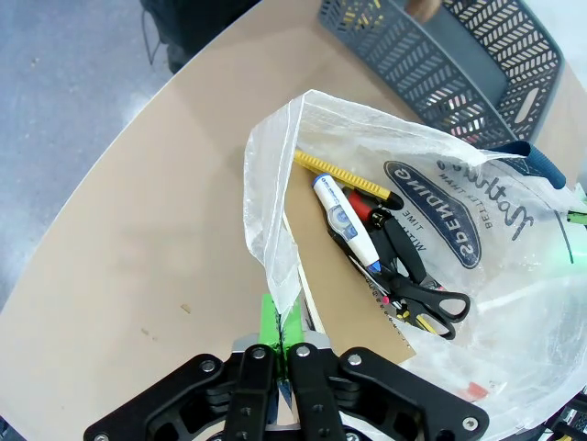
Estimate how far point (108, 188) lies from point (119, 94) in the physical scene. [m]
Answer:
1.053
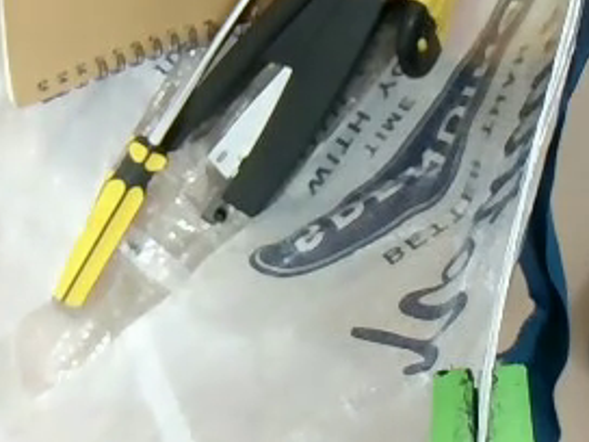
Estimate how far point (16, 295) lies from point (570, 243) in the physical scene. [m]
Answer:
0.272
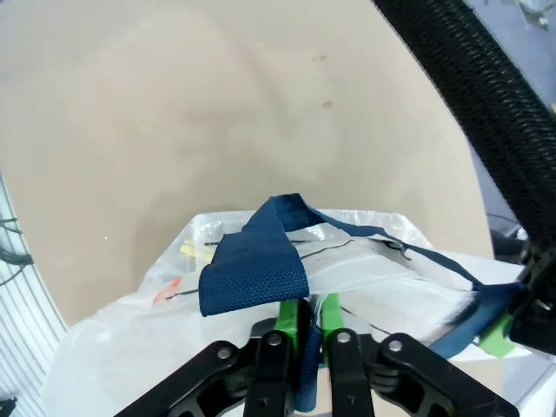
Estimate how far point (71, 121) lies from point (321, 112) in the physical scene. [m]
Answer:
0.297
